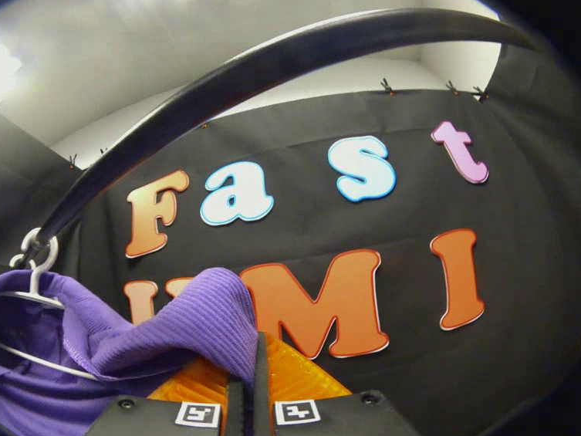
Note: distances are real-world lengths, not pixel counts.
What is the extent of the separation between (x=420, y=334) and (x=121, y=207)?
120.8 centimetres

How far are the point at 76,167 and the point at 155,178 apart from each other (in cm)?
59.0

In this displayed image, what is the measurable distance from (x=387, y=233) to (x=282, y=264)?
1.024 ft

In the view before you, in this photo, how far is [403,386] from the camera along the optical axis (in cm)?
47.6

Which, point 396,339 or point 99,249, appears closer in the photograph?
point 396,339

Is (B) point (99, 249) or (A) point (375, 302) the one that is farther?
(B) point (99, 249)

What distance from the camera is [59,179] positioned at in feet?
2.677

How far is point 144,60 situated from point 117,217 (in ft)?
5.606

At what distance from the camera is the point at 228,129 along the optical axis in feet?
3.198

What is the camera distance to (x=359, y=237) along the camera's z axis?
66.9 cm

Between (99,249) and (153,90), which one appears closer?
(99,249)

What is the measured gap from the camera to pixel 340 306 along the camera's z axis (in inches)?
23.41

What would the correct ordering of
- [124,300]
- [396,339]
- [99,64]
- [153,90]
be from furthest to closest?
[153,90], [99,64], [124,300], [396,339]

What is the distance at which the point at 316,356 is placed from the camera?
55.0cm

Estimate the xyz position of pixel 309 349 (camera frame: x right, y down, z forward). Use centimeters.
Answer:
(6.6, 38.1, 55.9)

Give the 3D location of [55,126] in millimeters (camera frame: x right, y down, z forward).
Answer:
(-2415, -1202, 1558)

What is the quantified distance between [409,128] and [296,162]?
0.496 meters

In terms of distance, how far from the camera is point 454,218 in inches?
25.71

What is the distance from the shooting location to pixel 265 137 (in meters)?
0.911

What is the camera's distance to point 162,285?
2.306ft

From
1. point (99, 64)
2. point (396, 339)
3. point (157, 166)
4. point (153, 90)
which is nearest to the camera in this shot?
point (396, 339)

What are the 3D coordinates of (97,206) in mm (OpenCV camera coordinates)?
(-902, -74, 911)

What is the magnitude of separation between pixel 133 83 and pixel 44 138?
1.400m
